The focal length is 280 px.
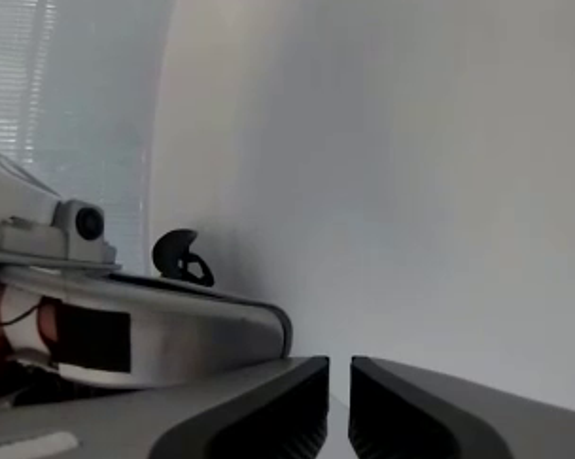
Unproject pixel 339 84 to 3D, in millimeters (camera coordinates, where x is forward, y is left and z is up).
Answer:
(512, -95, 285)

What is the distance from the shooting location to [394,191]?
1.330 ft

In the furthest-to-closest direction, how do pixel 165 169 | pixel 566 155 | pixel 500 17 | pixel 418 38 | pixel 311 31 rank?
pixel 165 169 → pixel 311 31 → pixel 418 38 → pixel 500 17 → pixel 566 155

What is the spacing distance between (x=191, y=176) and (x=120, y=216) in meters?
0.324

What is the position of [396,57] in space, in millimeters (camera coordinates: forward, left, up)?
(384, -164, 273)

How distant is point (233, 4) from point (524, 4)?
134.0 cm

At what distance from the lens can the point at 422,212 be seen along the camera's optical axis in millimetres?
362

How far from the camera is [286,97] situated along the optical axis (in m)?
0.704

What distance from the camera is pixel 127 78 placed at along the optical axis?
1.012 meters

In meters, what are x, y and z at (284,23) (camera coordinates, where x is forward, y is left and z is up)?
(0.719, 0.026, 0.593)

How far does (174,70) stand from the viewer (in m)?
1.082

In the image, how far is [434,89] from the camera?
331 mm

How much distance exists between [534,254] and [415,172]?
192mm

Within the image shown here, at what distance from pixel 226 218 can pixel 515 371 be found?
3.483 ft

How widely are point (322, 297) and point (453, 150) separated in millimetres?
388

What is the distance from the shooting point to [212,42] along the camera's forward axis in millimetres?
1131

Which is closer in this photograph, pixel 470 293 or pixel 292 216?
pixel 470 293

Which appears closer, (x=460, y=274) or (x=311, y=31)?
(x=460, y=274)

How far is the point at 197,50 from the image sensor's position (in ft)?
3.638

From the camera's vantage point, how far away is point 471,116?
0.286 meters

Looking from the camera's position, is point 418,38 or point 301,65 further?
point 301,65

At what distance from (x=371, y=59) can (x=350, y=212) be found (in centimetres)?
27.5

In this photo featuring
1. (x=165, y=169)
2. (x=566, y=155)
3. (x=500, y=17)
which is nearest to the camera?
(x=566, y=155)
